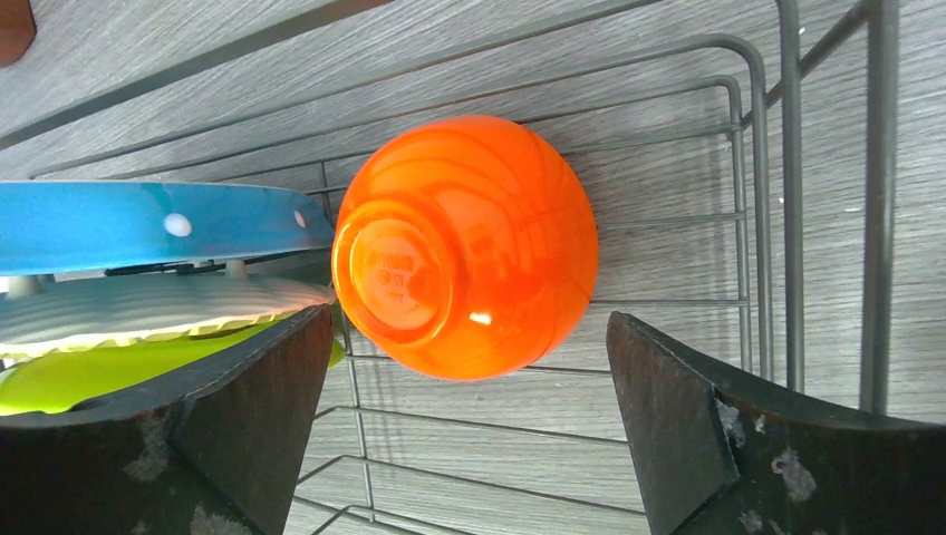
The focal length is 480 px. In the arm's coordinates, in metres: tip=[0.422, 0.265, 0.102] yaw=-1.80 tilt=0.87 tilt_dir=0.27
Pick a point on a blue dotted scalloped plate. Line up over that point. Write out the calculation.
Blue dotted scalloped plate: at (77, 225)
Spot straight below the gripper: (478, 317)
Error right in the picture: about -0.089 m
Error up in the picture: about 0.031 m
Picture right, in the arm's axes = (cos(yaw), sin(yaw)) = (cos(-1.80), sin(-1.80)) = (-0.227, -0.974)
Picture up, in the arm's axes = (-sin(yaw), cos(yaw)) = (0.974, -0.227)
Move = error right * picture right + error up * picture up = -0.089 * (-0.227, -0.974) + 0.031 * (0.974, -0.227) = (0.050, 0.080) m
Goal = tip + move = (0.422, 0.265) + (0.050, 0.080) = (0.472, 0.345) m
Length of the move = sqrt(0.050^2 + 0.080^2) = 0.094 m
Already lined up (within 0.02 m)? 0.094 >= 0.02, so no
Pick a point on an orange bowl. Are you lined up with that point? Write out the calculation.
Orange bowl: at (464, 250)
Spot straight below the gripper: (478, 317)
Error right in the picture: about -0.005 m
Error up in the picture: about 0.021 m
Picture right, in the arm's axes = (cos(yaw), sin(yaw)) = (cos(-1.80), sin(-1.80)) = (-0.227, -0.974)
Picture up, in the arm's axes = (-sin(yaw), cos(yaw)) = (0.974, -0.227)
Move = error right * picture right + error up * picture up = -0.005 * (-0.227, -0.974) + 0.021 * (0.974, -0.227) = (0.022, 0.000) m
Goal = tip + move = (0.422, 0.265) + (0.022, 0.000) = (0.444, 0.265) m
Length of the move = sqrt(0.022^2 + 0.000^2) = 0.022 m
Lined up (within 0.02 m)? 0.022 >= 0.02, so no
